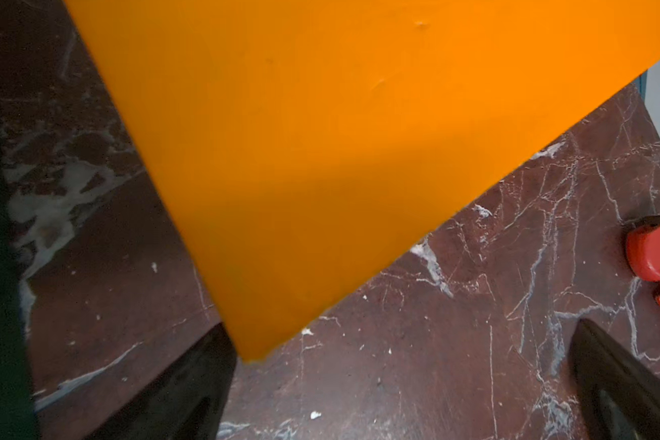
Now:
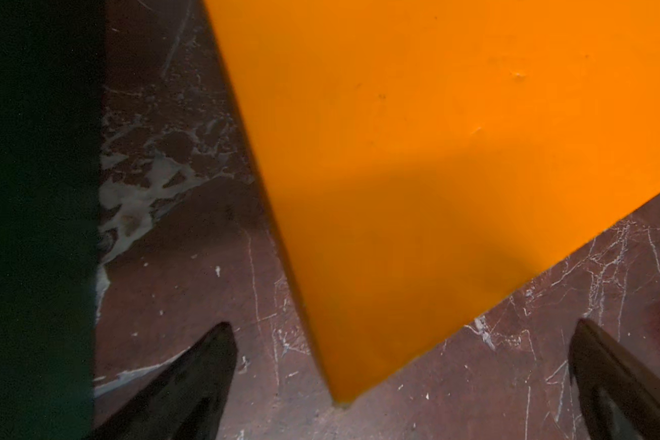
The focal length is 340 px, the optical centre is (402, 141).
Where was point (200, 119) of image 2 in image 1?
[112, 117]
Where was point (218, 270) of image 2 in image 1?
[154, 266]
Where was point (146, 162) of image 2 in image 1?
[58, 169]
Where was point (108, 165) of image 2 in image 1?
[14, 178]
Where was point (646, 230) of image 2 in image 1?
[594, 162]
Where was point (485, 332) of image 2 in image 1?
[442, 282]
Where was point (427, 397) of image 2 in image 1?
[389, 352]
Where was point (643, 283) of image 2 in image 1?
[594, 213]
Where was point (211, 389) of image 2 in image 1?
on the gripper
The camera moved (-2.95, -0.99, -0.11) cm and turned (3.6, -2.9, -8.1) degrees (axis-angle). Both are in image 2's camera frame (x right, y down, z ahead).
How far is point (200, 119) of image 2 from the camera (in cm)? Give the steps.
Match in image 1: (112, 117)
Lens distortion: small
With the camera's turn undone = (112, 117) rotated by (-3.6, 2.9, 8.1) degrees = (146, 101)
Parallax in x = 146 - 200 = -54 px
Pixels from centre = 146 - 402 = -256 px
Depth = (focal length * move right - pixels from centre * move ahead) / parallax = (340 * (-2.95) - (-256) * (-0.11)) / (-54) = (-1003 - 28.16) / (-54) = -1031.16 / (-54) = 19.1 cm
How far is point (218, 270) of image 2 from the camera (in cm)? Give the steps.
Match in image 1: (154, 266)
Lens distortion: small, but non-square pixels can throw off triangulation
Estimated depth: about 17.7 cm
